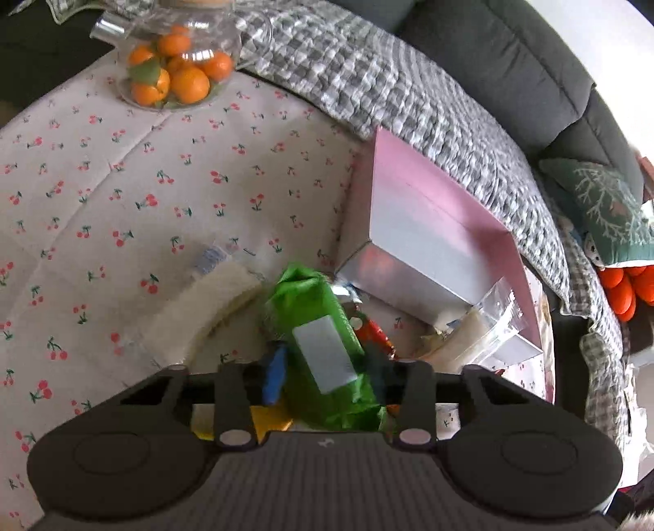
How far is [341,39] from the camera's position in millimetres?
328

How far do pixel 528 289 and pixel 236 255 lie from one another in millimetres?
336

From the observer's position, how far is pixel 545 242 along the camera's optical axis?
0.441 m

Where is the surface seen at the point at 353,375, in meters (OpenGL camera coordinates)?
(0.013, -0.044, -0.131)

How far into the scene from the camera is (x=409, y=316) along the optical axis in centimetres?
26.5

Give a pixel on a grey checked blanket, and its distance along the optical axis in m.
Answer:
(409,90), 0.356 m

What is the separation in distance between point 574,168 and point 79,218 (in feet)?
3.383

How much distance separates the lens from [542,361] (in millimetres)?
374

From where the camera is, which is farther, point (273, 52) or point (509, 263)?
point (509, 263)

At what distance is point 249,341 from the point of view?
7.59 inches

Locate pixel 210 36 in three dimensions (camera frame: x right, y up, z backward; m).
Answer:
(-0.110, 0.233, -0.210)

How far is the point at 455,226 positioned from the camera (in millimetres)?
378

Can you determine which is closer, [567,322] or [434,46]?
[567,322]

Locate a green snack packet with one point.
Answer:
[323, 347]

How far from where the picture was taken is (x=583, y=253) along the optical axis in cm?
58.5

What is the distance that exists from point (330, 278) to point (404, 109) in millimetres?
263

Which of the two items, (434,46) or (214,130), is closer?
(214,130)

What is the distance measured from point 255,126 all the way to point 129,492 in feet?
1.054

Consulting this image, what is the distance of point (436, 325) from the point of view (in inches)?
9.93
